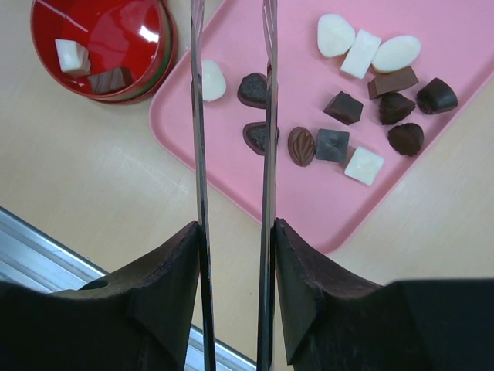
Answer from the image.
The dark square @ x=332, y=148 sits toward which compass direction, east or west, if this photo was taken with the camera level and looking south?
west
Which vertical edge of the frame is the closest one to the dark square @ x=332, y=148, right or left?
right
